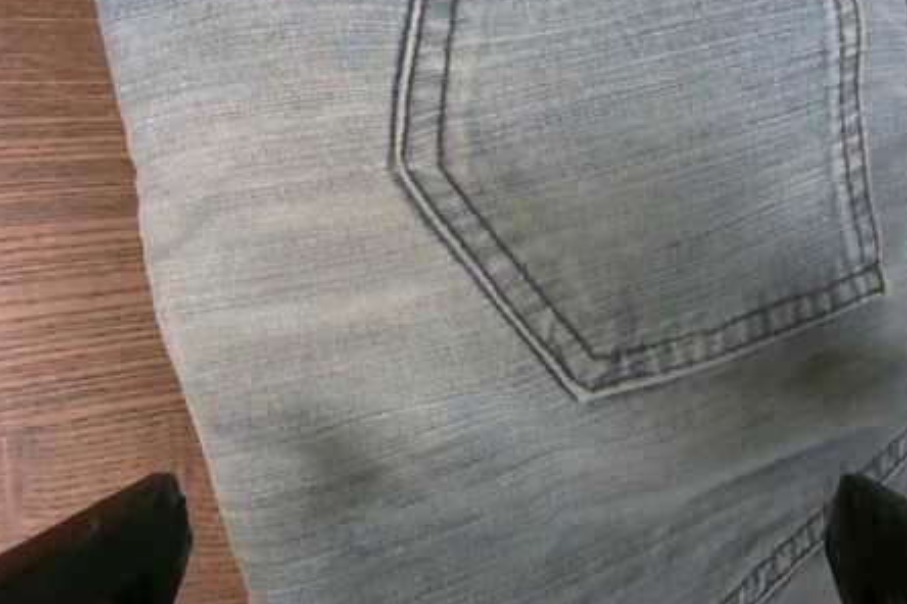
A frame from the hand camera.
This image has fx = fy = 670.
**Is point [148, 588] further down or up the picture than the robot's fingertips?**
Down

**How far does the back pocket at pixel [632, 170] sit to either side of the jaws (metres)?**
Right: 0.037 metres

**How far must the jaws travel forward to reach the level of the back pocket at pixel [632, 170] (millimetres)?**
126 millimetres

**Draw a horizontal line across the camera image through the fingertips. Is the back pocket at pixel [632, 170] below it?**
No

